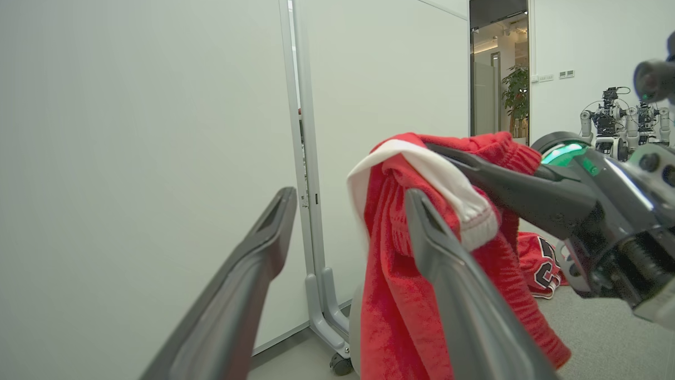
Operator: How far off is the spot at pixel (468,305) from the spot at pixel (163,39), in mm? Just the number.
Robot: 775
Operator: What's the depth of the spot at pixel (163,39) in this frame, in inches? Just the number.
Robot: 23.5
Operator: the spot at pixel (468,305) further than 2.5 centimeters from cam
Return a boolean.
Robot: true
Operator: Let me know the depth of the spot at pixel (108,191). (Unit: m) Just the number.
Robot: 0.568
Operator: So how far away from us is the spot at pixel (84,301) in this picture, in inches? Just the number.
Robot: 22.0
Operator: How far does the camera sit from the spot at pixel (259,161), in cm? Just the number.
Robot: 76.5
